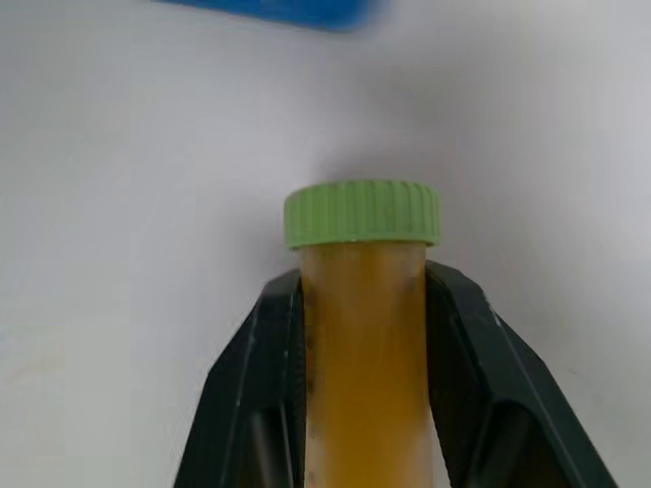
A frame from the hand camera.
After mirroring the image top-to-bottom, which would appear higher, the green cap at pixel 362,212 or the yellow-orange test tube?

The yellow-orange test tube

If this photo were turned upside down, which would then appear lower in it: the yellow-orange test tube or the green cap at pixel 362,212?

The green cap

